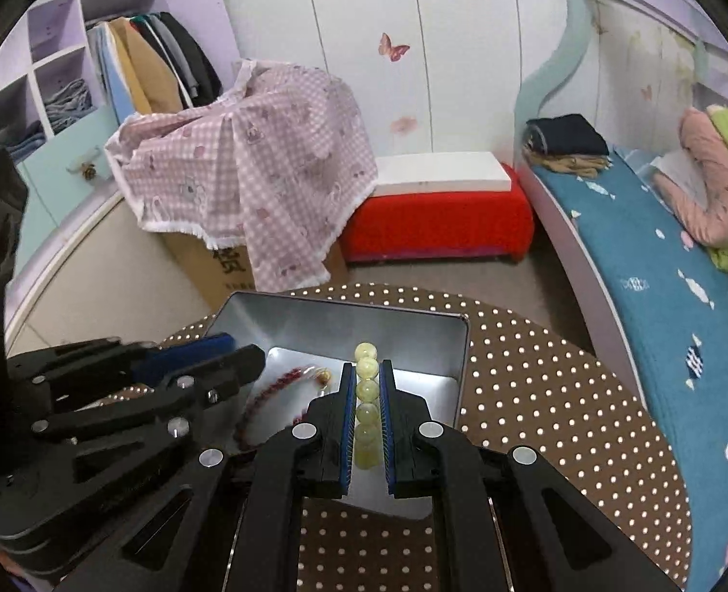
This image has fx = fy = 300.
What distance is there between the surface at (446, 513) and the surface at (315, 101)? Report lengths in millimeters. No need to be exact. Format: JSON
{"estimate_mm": 1011}
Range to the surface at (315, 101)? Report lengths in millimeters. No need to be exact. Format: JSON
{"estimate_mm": 796}
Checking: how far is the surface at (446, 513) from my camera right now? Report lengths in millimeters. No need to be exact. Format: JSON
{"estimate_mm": 48}
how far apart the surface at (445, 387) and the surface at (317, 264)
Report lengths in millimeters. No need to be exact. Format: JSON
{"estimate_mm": 605}
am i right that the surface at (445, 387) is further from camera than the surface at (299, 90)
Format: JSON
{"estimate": false}
